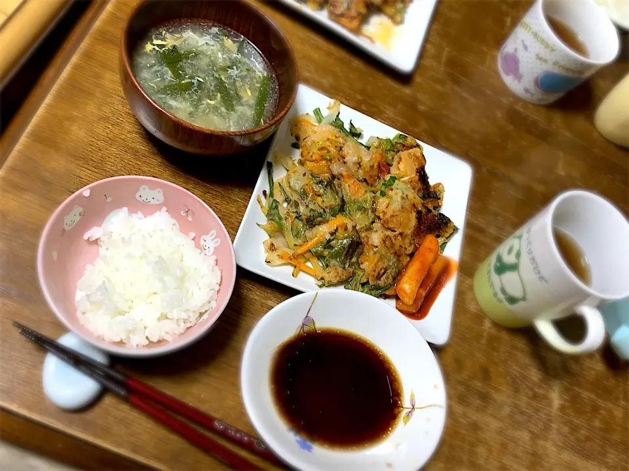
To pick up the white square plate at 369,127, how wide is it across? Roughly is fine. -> Approximately 0.15 metres
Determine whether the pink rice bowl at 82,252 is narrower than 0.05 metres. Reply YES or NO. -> NO
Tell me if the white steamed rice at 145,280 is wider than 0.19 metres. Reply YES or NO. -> NO
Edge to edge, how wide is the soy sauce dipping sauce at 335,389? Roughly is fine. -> Approximately 0.08 metres
